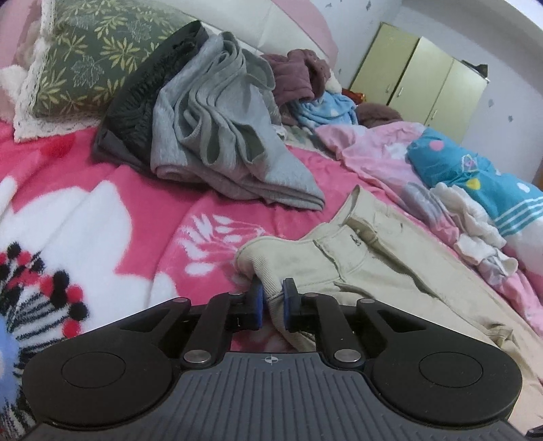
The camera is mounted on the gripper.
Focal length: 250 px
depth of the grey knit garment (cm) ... 18.8
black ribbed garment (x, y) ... column 135, row 98
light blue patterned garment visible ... true
